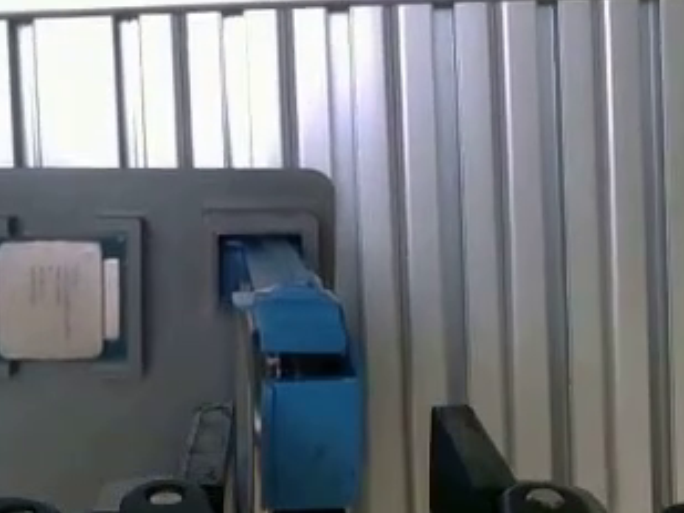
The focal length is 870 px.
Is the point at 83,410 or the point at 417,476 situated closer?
the point at 83,410

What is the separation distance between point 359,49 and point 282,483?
19.3cm

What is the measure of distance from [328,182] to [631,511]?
0.17m

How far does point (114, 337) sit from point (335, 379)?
15.5 centimetres

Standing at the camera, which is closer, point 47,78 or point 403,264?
point 47,78

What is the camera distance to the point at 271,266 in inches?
9.50

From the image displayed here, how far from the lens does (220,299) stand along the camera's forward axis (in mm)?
320

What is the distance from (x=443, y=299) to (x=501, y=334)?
2.6cm

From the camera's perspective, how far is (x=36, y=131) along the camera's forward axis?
0.31 m

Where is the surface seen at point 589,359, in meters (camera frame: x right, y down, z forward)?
(0.094, 0.039, 0.349)

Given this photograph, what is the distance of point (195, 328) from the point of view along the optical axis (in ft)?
1.06

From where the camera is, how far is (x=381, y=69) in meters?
0.33

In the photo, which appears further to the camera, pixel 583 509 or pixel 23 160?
pixel 23 160

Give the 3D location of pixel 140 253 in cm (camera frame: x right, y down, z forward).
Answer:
(-7.2, -0.1, 30.8)

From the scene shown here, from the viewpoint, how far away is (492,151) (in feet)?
1.10

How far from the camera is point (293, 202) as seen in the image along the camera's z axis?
321 mm

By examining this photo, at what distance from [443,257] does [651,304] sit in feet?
0.28

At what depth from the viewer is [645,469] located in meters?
0.36

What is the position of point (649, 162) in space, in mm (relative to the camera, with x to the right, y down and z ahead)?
(119, -37, 347)

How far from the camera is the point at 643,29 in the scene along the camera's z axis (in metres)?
0.34

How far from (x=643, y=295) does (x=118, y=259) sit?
200mm

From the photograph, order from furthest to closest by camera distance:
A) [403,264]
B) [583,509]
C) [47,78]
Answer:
[403,264] > [47,78] > [583,509]

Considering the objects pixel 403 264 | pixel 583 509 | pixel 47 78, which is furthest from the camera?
pixel 403 264
